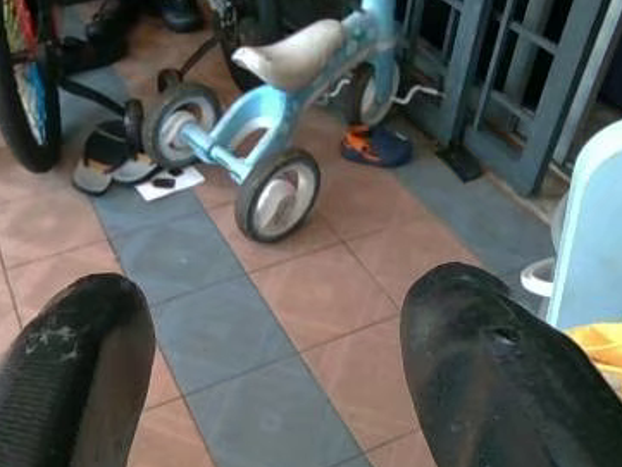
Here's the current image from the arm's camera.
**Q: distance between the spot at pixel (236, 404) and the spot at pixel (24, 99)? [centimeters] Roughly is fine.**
Around 73 cm.

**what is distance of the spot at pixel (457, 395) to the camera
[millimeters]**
I'd say 84 mm.

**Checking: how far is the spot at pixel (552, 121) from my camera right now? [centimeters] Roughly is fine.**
124 cm, roughly.

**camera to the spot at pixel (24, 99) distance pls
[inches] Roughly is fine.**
It's 51 in away.

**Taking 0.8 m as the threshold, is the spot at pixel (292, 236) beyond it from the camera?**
Yes.

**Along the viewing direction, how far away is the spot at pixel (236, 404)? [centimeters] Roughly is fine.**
About 100 cm from the camera.

